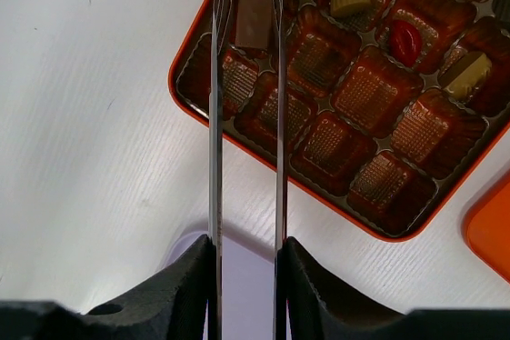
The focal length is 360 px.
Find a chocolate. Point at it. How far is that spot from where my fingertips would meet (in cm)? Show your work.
Where the fingertips would meet: at (247, 244), depth ≈ 14.9 cm
Chocolate: at (469, 72), depth ≈ 21.8 cm
Ahead = object depth − fingertip depth = 21.8 − 14.9 = 6.9 cm
Right of the fingertips ≈ 13.6 cm
Down from the fingertips ≈ -9.8 cm
Distance = √(ahead² + right² + down²) = √(6.9² + 13.6² + (-9.8)²) = 18.1 cm
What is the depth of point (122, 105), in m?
0.287
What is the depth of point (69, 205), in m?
0.317
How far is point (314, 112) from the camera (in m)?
0.254
